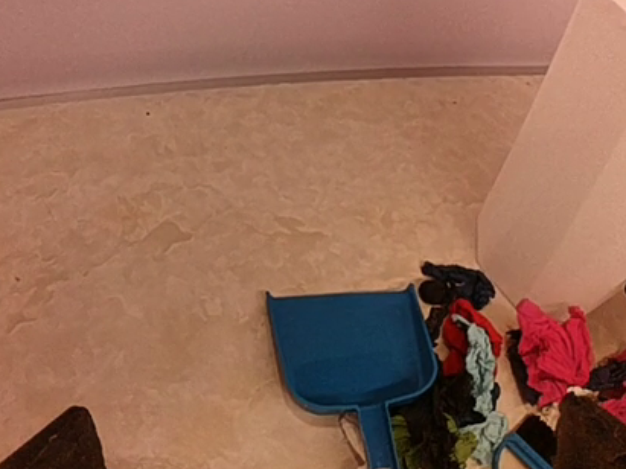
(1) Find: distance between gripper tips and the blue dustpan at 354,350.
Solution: 33.1 cm.
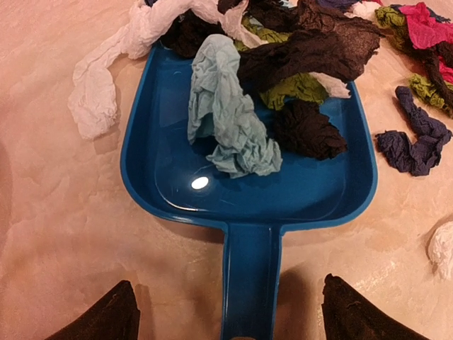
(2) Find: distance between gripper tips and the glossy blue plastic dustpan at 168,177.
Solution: 6.1 cm.
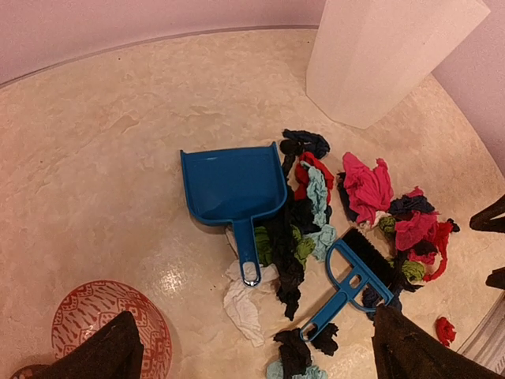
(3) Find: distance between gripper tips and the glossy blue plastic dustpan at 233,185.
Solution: 26.1 cm.
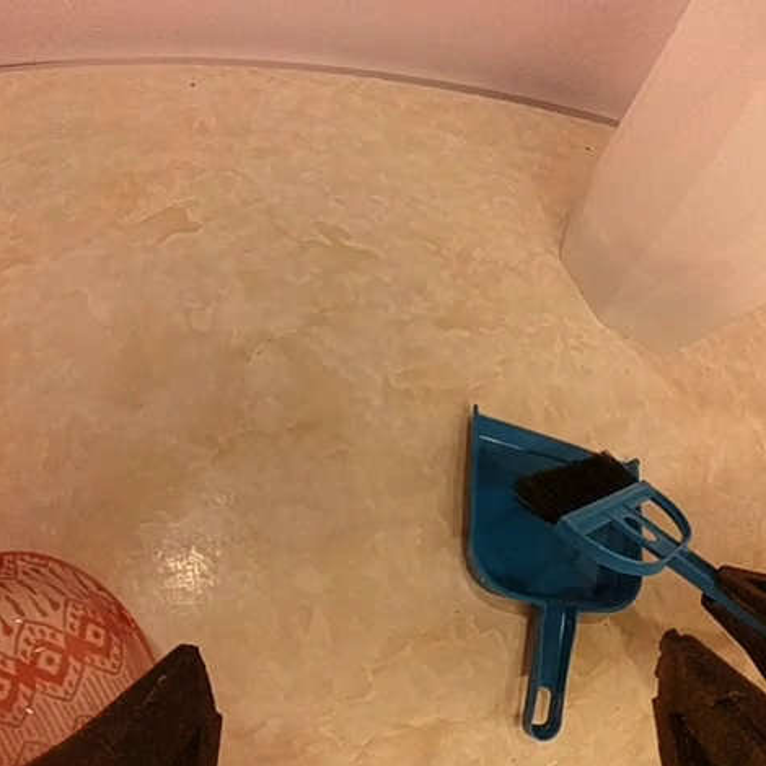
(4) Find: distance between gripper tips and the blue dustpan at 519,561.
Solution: 23.7 cm.
